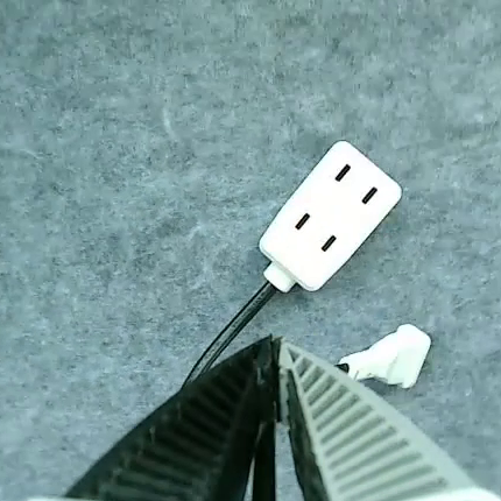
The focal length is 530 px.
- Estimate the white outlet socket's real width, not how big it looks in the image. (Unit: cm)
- Somewhere near 3.0 cm.
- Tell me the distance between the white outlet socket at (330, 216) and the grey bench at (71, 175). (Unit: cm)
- roughly 9.9 cm
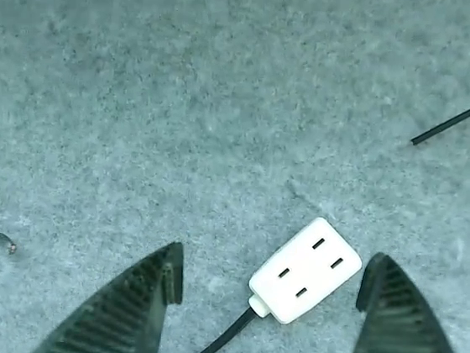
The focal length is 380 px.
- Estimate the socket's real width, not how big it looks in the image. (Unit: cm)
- Somewhere near 3.1 cm.
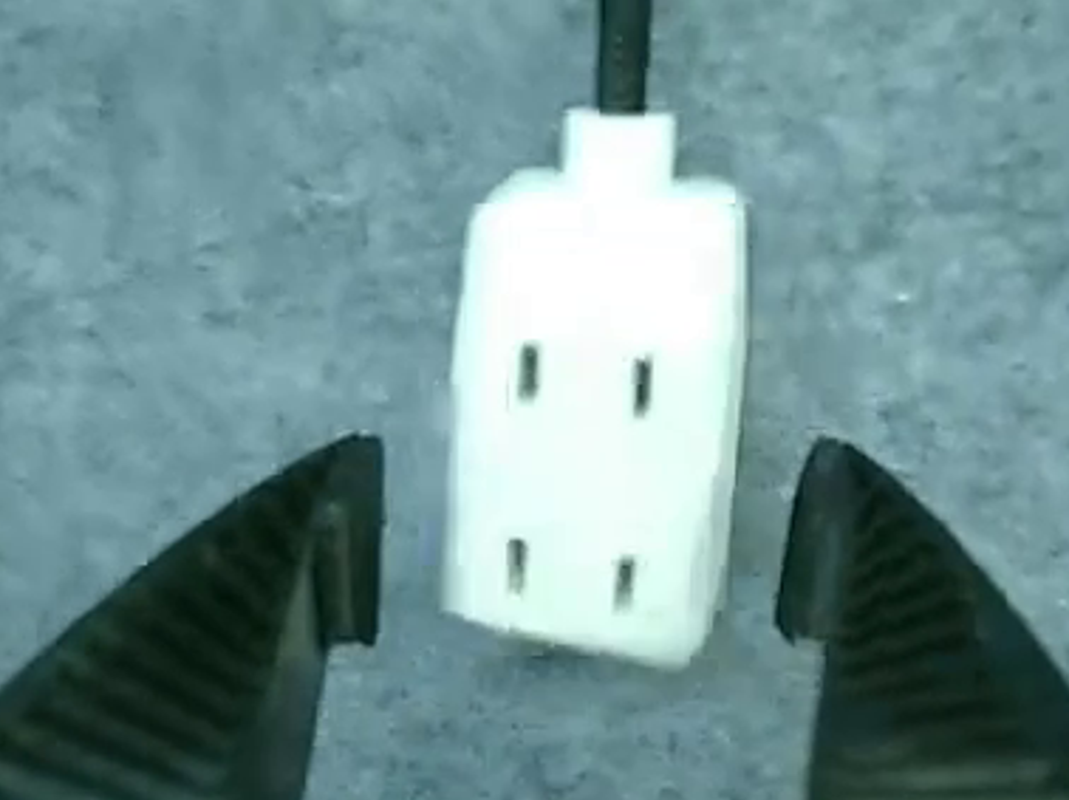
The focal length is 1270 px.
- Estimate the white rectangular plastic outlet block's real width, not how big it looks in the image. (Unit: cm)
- Somewhere near 3.1 cm.
